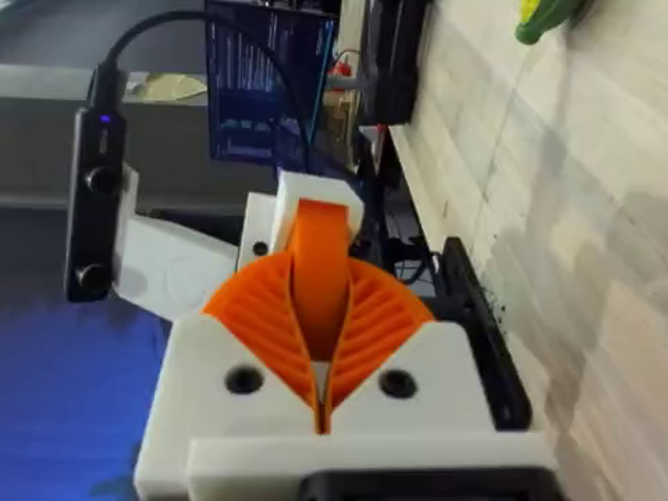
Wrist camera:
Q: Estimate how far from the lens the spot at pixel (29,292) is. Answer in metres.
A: ~2.421 m.
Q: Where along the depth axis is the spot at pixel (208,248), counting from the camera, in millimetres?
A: ~303 mm.
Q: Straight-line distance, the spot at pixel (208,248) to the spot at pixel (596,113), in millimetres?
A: ~229 mm.
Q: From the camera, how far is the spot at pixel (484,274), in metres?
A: ~0.423 m.
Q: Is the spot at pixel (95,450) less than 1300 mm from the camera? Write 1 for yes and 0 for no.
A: 0
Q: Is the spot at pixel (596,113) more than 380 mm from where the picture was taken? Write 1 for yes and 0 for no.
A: 0
